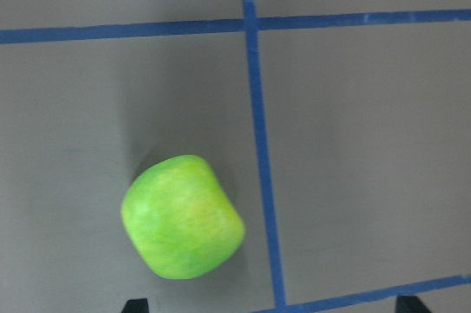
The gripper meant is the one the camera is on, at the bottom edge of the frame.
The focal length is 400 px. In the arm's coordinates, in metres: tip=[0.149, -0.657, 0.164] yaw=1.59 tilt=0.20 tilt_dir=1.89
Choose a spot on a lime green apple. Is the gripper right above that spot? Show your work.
Lime green apple: pixel (185, 227)
Going straight down, the gripper lands at: (228, 243)
Offset right in the image ≈ -0.028 m
Offset up in the image ≈ 0.014 m
Image right, in the arm's axes = (cos(yaw), sin(yaw)) = (cos(1.59), sin(1.59)) = (-0.019, 1.000)
Image up, in the arm's axes = (-sin(yaw), cos(yaw)) = (-1.000, -0.019)
Move = offset right × image right + offset up × image up = -0.028 × (-0.019, 1.000) + 0.014 × (-1.000, -0.019) = (-0.013, -0.028) m
New position = tip + move = (0.149, -0.657) + (-0.013, -0.028) = (0.136, -0.685) m
Length of the move = √((-0.013)² + (-0.028)²) = 0.031 m
Lined up (within 0.02 m)? 0.031 ≥ 0.02, so no
